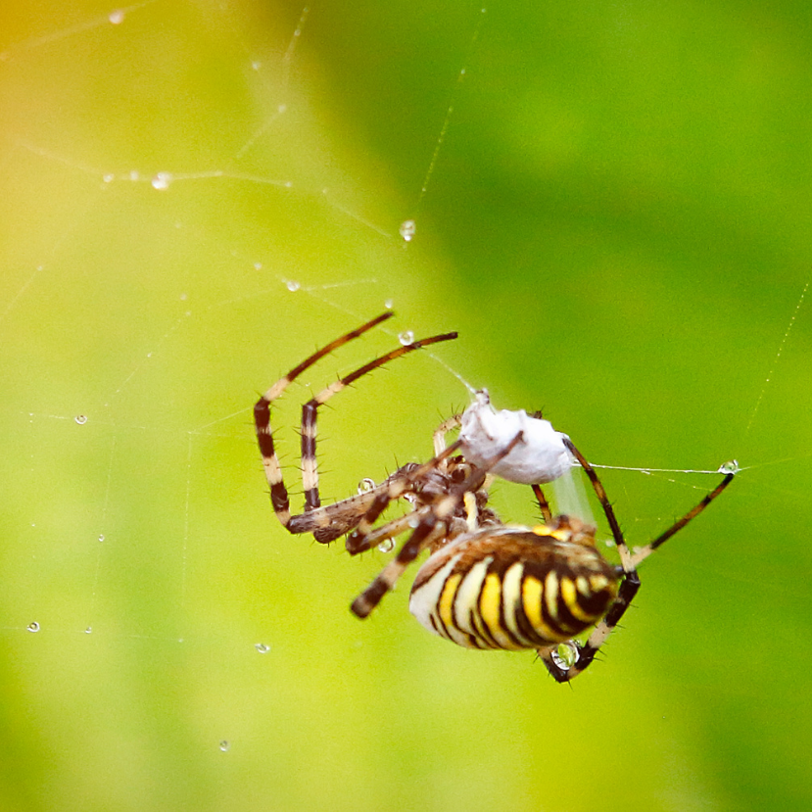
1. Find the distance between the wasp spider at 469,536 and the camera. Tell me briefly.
7 cm, roughly.
